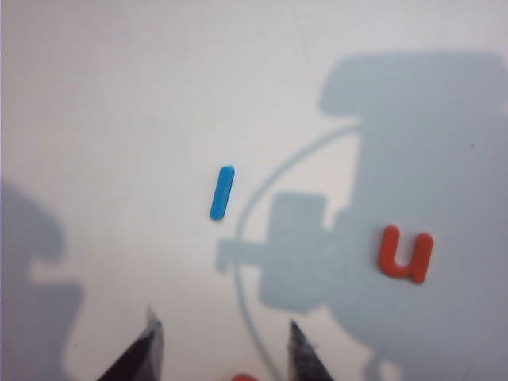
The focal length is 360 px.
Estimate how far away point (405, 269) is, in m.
0.176
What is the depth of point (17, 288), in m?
0.273
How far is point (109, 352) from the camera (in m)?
0.245
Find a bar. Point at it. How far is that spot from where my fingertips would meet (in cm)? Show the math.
Where the fingertips would meet: pixel (224, 329), depth ≈ 9.6 cm
Bar: pixel (223, 193), depth ≈ 20.9 cm
Ahead = object depth - fingertip depth = 20.9 - 9.6 = 11.3 cm
Right of the fingertips ≈ -1.1 cm
Down from the fingertips ≈ -3.5 cm
Total distance = √(ahead² + right² + down²) = √(11.3² + (-1.1)² + (-3.5)²) = 11.9 cm
